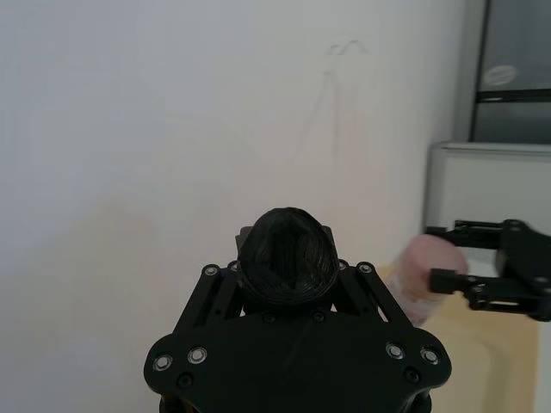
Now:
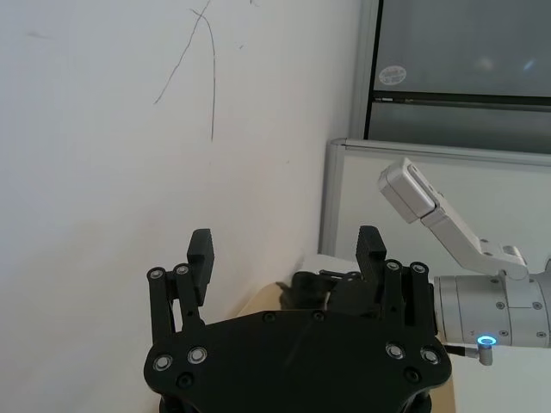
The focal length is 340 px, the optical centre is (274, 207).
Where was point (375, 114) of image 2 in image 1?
[482, 114]
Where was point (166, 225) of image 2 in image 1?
hidden
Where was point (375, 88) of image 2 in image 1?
[481, 89]
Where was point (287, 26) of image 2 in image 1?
[391, 58]
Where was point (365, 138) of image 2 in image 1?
[470, 139]
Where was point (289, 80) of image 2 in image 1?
[393, 101]
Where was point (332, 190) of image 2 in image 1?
[435, 190]
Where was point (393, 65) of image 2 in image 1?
[501, 65]
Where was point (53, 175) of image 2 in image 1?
[253, 193]
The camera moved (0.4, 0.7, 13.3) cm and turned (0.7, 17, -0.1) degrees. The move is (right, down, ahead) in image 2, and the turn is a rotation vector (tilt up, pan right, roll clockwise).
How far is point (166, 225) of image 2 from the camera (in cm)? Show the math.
In image 1: hidden, so can't triangulate
Estimated depth ≈ 28.8 cm
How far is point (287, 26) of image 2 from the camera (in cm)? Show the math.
In image 1: (391, 58)
Lens distortion: small
Without the rotation = (391, 58) rotated by (-0.7, -17, 0.1) degrees = (286, 71)
Shift in y = 71 - 26 = 45 px
Pixels from centre = 71 - 207 = -136 px
Depth = (focal length * move down - pixels from centre * move ahead) / shift = (340 * 0.7 - (-136) * 13.3) / 45 = (238 - (-1808.8)) / 45 = 2046.8 / 45 = 45.5 cm
